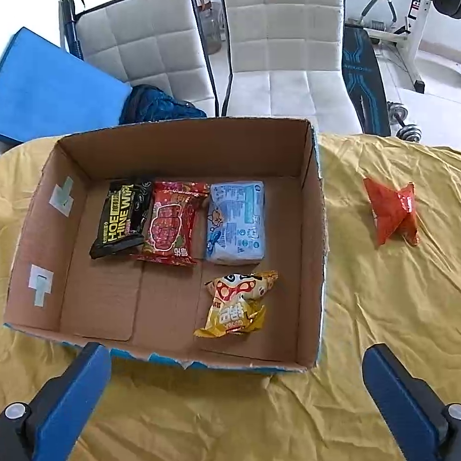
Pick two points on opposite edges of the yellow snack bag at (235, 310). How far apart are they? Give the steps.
Real size ≈ 6.7 cm
Edge pixels: (234, 273), (237, 333)
Size in the image = sqrt((237 - 234)^2 + (333 - 273)^2) = 60 px
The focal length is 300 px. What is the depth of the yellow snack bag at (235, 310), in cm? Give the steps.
Depth = focal length * real size / size in the image = 300 * 6.7 / 60 = 33.5 cm
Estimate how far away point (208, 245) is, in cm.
35.9
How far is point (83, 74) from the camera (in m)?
0.66
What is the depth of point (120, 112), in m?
0.81
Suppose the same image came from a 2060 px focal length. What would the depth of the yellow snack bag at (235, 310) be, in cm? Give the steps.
Depth = focal length * real size / size in the image = 2060 * 6.7 / 60 = 230.0 cm
